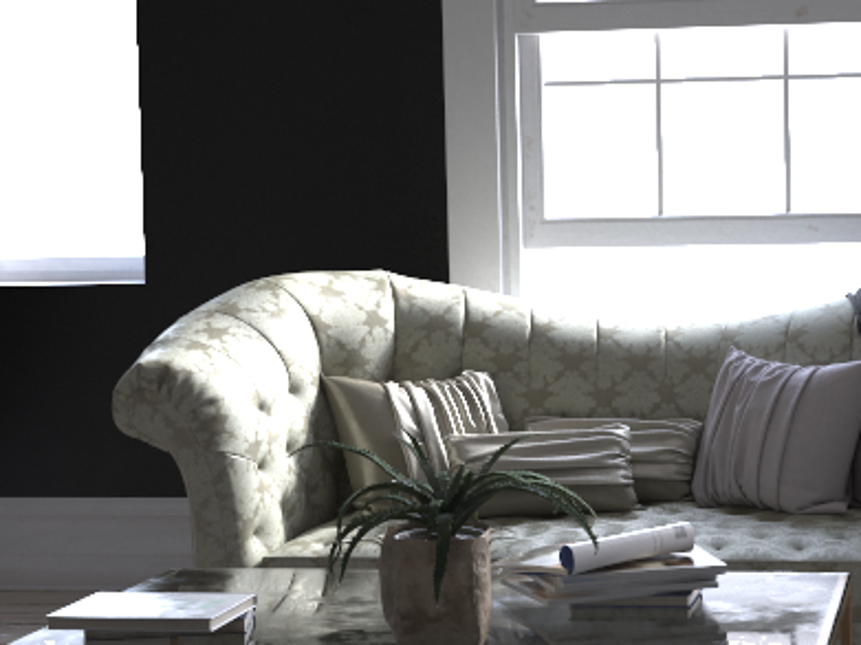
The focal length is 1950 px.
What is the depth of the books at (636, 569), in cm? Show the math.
Opposite edges: (566, 575), (725, 571)
True span ≈ 30.3 cm
Span in pixels = √((725 - 566)² + (575 - 571)²) = 159 px
Distance = focal length · true span / span in pixels = 1950 · 30.3 / 159 = 371.6 cm
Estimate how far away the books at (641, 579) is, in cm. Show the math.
Opposite edges: (558, 582), (723, 570)
True span ≈ 31.6 cm
Span in pixels = √((723 - 558)² + (582 - 570)²) = 165 px
Distance = focal length · true span / span in pixels = 1950 · 31.6 / 165 = 373.5 cm
